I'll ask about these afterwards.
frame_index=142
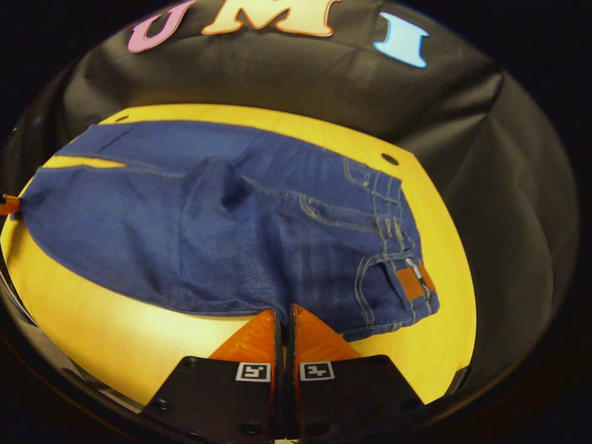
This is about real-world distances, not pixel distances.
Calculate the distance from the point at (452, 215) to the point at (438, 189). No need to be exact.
approximately 15 cm
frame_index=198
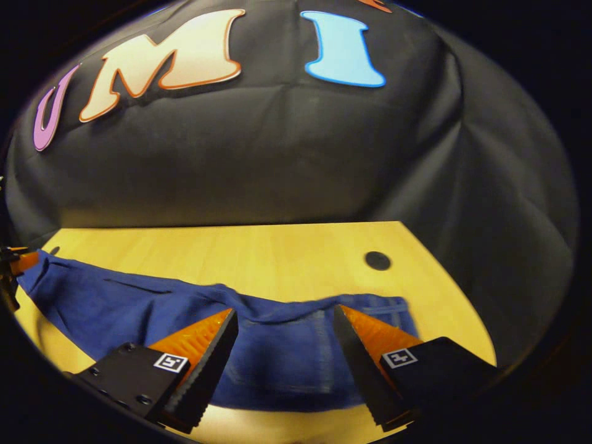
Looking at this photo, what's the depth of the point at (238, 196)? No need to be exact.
approximately 38 cm
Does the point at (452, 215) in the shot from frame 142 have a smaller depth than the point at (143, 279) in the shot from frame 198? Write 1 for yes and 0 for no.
0
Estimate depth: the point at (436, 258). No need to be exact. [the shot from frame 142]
approximately 26 cm
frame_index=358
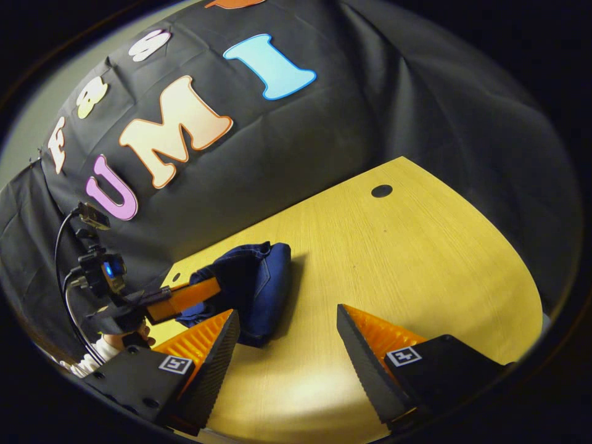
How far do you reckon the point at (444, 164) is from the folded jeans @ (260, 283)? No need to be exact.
approximately 76 cm
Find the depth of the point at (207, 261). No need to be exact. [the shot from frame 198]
approximately 32 cm
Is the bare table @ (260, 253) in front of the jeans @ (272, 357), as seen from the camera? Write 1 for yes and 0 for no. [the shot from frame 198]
0
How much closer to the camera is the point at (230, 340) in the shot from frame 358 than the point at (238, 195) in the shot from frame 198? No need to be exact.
27 cm
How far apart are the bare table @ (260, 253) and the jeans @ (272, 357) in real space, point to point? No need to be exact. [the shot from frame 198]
approximately 22 cm
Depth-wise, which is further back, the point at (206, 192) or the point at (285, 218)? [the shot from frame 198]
the point at (285, 218)
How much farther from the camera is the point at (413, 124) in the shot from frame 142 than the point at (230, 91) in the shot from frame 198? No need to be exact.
25 cm
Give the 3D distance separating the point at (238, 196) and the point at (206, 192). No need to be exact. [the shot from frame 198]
approximately 7 cm
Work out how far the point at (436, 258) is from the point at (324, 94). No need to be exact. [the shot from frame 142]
approximately 54 cm
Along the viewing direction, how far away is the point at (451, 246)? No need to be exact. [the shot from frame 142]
approximately 29 cm
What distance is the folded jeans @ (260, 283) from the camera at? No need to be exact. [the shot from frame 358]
approximately 34 cm
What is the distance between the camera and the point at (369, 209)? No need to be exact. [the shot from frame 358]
approximately 44 cm
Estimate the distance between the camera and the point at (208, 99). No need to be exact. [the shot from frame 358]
approximately 43 cm
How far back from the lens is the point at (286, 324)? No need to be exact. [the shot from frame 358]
approximately 31 cm
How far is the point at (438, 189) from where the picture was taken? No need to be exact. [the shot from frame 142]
approximately 69 cm
